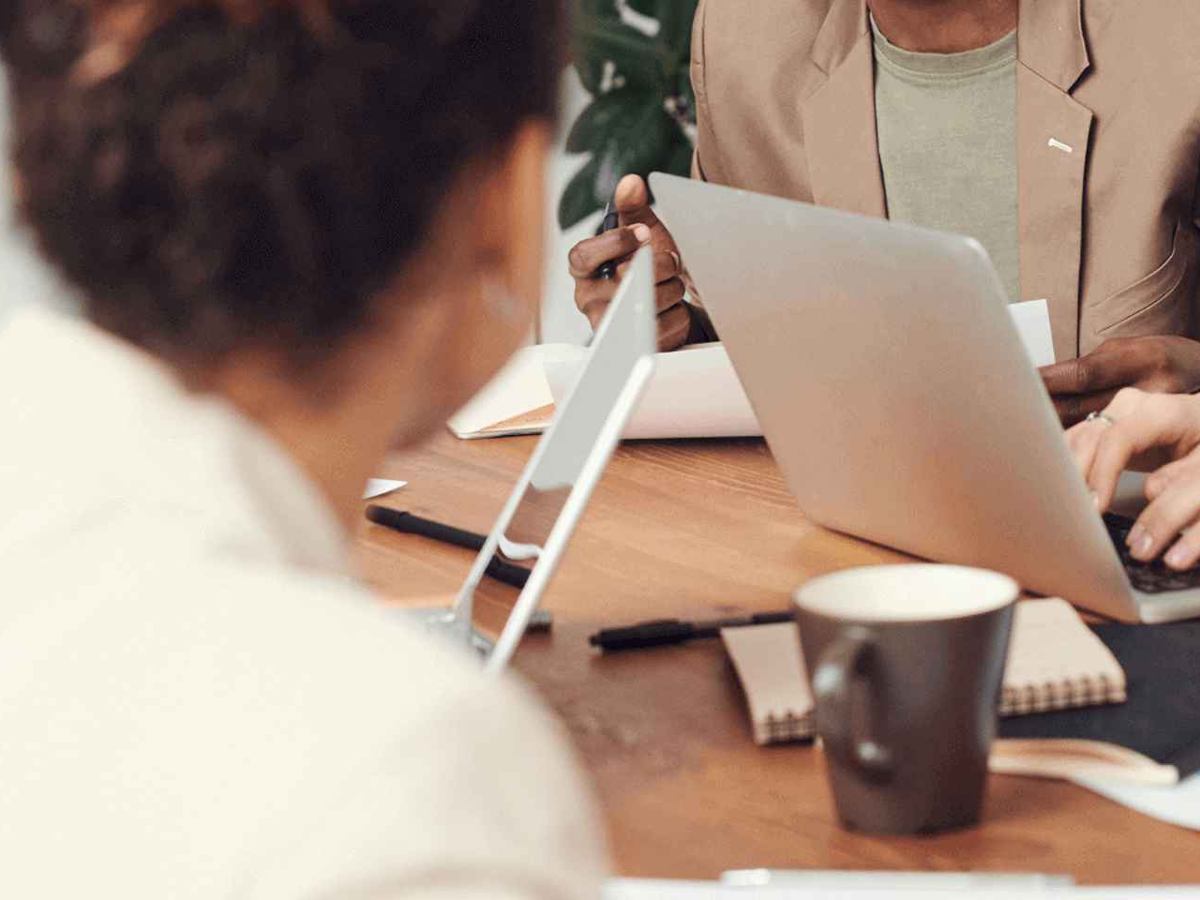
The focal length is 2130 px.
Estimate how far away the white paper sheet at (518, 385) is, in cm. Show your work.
Opposite edges: (474, 439), (570, 343)
Real span ~ 11.7 cm
Apparent span = sqrt((570 - 474)**2 + (439 - 343)**2) = 136 px
Depth = focal length * real span / apparent span = 2130 * 11.7 / 136 = 183.2 cm
